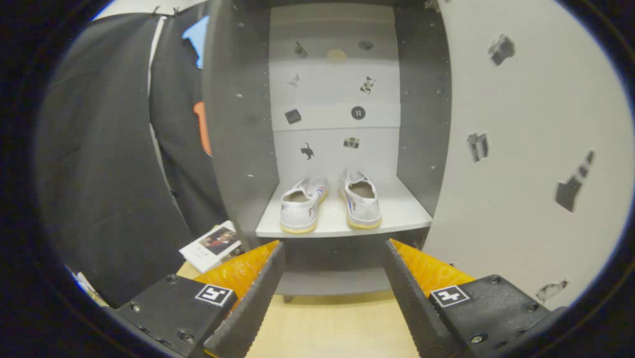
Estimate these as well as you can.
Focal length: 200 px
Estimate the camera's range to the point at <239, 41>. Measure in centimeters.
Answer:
28.3 centimeters
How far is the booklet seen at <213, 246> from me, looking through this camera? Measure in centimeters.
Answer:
56.9 centimeters
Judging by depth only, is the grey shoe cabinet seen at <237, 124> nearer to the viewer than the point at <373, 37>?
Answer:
Yes
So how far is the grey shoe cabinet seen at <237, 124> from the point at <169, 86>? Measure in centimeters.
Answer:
72.5 centimeters
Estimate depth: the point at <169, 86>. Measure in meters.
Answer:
0.644 meters
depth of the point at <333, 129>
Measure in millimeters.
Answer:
530 millimeters
